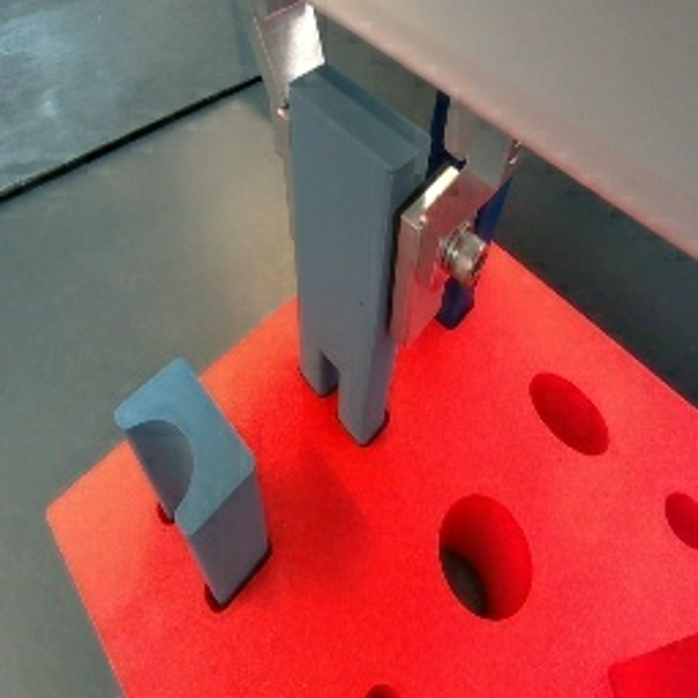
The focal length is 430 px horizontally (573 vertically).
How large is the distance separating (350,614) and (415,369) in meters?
0.086

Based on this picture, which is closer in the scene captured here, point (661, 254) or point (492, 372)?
point (492, 372)

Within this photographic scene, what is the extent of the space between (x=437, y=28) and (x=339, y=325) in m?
0.087

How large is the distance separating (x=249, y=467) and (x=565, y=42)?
0.100 metres

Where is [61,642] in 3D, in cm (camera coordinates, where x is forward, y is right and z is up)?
(18.2, -12.1, -9.5)

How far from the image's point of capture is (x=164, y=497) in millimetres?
151

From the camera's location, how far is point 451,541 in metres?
0.196

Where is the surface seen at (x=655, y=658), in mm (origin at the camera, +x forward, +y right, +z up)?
(127, 95, -70)

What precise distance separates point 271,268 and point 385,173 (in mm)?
197

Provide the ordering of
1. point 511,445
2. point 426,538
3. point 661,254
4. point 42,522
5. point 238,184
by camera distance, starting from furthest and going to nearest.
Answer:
point 238,184 > point 661,254 > point 42,522 > point 511,445 > point 426,538

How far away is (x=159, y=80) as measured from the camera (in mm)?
355

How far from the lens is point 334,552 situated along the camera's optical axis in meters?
0.158

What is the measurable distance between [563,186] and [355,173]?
0.209m

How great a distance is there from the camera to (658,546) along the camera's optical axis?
16.7 cm

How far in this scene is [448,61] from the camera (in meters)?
0.075

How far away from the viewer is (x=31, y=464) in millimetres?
217

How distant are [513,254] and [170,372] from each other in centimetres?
24.0

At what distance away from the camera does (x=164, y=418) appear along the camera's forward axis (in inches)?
4.83

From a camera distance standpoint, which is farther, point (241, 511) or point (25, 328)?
point (25, 328)

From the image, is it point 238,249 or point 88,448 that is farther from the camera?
point 238,249

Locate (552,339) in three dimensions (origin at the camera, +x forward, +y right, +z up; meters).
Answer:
(0.212, 0.106, 0.004)

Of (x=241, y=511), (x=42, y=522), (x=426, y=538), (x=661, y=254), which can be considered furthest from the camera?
(x=661, y=254)

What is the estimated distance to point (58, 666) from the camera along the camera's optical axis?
17.8 centimetres
